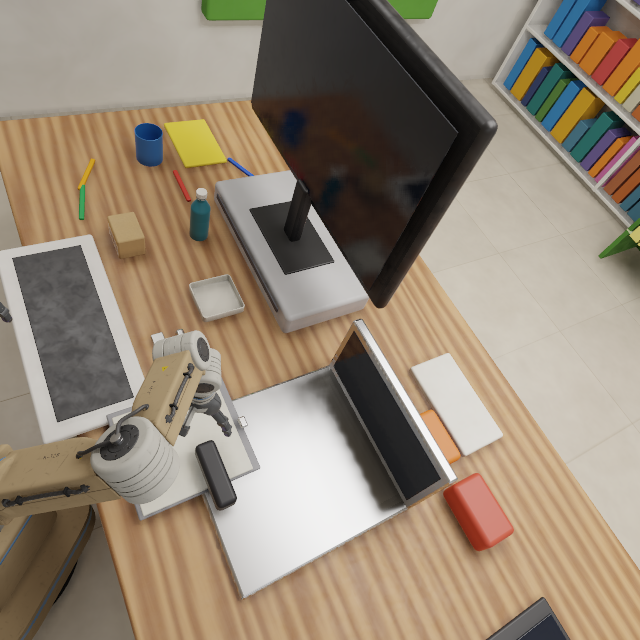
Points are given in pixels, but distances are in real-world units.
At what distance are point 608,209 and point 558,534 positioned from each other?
3.087 m

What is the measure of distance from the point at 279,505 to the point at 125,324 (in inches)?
25.61

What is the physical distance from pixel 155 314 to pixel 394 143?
0.822 meters

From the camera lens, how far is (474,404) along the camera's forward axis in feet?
4.974

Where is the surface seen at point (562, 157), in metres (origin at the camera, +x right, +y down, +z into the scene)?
(1.850, -1.240, 3.826)

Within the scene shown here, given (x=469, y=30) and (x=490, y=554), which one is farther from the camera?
(x=469, y=30)

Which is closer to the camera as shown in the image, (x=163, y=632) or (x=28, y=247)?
(x=163, y=632)

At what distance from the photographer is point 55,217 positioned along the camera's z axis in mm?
1536

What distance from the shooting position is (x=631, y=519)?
7.709 feet

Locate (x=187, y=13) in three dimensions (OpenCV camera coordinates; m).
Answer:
(-0.721, -1.667, 2.727)

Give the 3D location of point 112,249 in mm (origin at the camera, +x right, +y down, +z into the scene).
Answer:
(-631, -214, 1525)

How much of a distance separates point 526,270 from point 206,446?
2.543m

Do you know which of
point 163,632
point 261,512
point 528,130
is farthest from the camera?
point 528,130

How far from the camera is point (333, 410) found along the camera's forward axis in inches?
55.01

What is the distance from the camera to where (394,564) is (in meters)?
1.234

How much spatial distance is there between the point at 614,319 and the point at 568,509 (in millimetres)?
2043

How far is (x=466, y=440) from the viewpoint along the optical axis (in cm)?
144.2

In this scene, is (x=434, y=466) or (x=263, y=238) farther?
(x=263, y=238)

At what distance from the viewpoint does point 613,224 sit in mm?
3615

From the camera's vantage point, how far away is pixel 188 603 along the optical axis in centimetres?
108.5

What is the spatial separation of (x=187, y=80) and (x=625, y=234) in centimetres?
284.8

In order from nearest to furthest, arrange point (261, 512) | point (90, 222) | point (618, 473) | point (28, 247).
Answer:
point (261, 512) < point (28, 247) < point (90, 222) < point (618, 473)

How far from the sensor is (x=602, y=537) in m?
1.411
